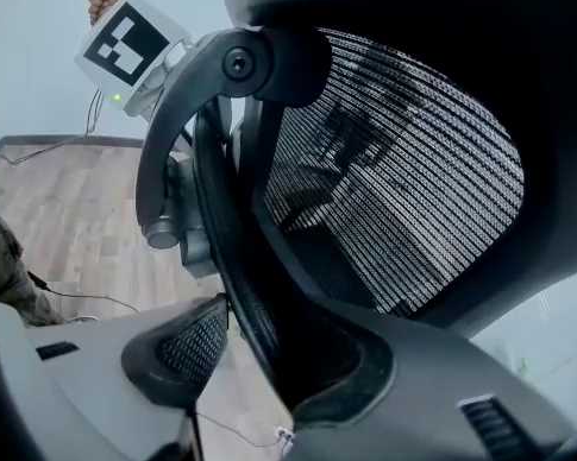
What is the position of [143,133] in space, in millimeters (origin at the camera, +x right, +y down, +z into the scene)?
(-1274, -842, 1125)

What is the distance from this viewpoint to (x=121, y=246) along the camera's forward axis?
736mm

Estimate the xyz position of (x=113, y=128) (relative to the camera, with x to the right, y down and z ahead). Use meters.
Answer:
(-1.482, -0.843, 0.938)

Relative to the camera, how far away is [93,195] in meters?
0.749

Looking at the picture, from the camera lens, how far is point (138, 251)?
78.1cm

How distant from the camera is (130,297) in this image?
645mm

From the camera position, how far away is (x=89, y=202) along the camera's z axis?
28.11 inches

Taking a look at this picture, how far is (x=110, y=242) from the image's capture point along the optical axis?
0.701 meters

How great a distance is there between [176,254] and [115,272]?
0.342 m

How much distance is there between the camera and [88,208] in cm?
69.5

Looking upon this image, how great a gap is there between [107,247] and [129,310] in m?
0.375

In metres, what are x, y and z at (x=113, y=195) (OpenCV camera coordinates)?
(-1.155, -0.199, 0.841)

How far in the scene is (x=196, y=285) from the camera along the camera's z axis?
2.869ft

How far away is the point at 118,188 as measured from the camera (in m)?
0.886

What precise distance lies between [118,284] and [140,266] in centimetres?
14.9
